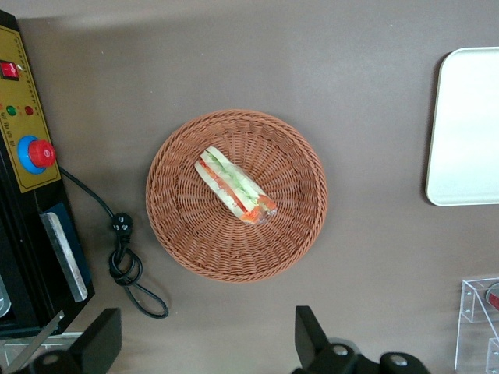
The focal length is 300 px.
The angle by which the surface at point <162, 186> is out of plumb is 29 deg.
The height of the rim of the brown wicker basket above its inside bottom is 4.2 cm.
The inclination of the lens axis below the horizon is 77 deg.
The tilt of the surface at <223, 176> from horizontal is 51 deg.
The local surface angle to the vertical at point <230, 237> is 85 deg.
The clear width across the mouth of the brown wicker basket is 27.6 cm.
